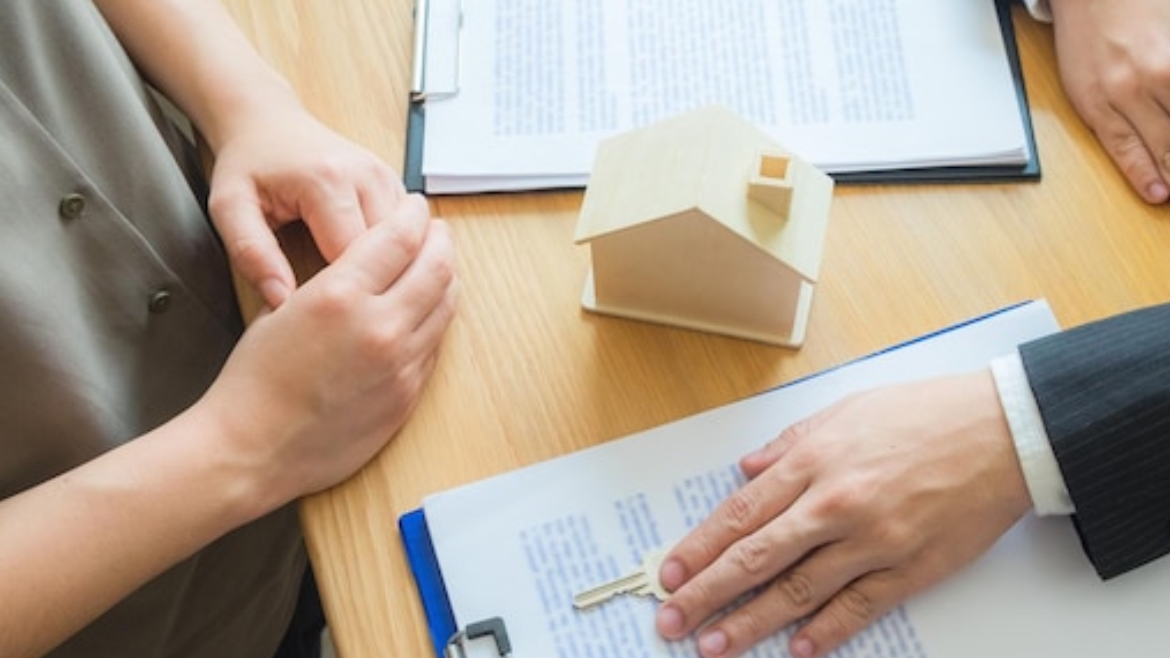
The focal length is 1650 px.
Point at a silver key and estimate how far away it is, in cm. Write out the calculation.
Position in the image: (628, 582)
Endpoints: (575, 606), (658, 571)
Span in pixels = sqrt((658 - 575)^2 + (606 - 571)^2) = 90 px
Actual span: about 4.0 cm
Distance from the camera = focal length * actual span / span in pixels = 1650 * 4.0 / 90 = 73.3 cm
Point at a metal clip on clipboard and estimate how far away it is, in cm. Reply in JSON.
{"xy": [437, 17], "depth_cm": 88.3}
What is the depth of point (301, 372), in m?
0.756
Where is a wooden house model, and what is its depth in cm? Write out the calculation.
Position in the image: (705, 227)
Endpoints: (587, 190), (820, 264)
Span in pixels = sqrt((820 - 587)^2 + (264 - 190)^2) = 244 px
Actual span: about 11.0 cm
Distance from the camera = focal length * actual span / span in pixels = 1650 * 11.0 / 244 = 74.4 cm
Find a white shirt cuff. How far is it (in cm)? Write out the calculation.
Position in the image: (1030, 437)
Endpoints: (1002, 356), (1058, 513)
Span in pixels = sqrt((1058 - 1002)^2 + (513 - 356)^2) = 167 px
Actual span: about 7.5 cm
Distance from the camera = focal length * actual span / span in pixels = 1650 * 7.5 / 167 = 74.1 cm
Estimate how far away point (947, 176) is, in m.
0.836
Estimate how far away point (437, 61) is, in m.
0.867
